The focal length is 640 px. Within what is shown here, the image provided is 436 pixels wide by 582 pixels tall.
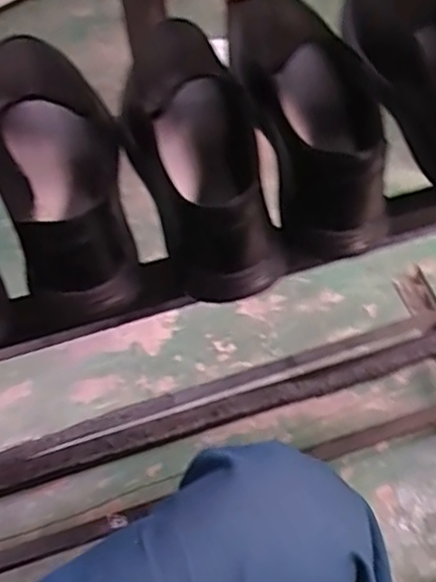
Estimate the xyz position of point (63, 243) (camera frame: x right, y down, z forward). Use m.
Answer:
(-0.105, -0.032, 0.442)

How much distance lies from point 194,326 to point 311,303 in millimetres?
241

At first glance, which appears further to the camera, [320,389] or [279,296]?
[279,296]

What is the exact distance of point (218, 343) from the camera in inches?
50.06

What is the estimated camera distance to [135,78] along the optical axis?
1.840 feet

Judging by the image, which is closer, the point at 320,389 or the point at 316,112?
the point at 316,112

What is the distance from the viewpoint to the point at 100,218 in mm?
445

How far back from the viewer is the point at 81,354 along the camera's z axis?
4.039ft

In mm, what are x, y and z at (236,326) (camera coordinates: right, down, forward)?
(37, 72, 1285)

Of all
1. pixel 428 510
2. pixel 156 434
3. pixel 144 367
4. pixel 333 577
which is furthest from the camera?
pixel 144 367

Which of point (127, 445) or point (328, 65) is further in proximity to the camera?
point (127, 445)

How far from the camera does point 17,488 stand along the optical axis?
72.6 centimetres

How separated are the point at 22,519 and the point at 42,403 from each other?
0.722 ft

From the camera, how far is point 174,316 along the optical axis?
1.290 meters

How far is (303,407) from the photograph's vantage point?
1114 mm

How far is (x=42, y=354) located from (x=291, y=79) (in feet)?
2.621

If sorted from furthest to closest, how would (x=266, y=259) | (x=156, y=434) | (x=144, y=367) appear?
(x=144, y=367) → (x=156, y=434) → (x=266, y=259)

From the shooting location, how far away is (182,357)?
125.3cm

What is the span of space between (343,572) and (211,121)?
0.386 metres

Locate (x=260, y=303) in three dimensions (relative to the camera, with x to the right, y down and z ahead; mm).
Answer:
(84, 27, 1284)

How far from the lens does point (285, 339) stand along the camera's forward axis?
4.201ft

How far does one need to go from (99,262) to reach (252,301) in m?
0.815

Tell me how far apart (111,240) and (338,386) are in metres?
0.406
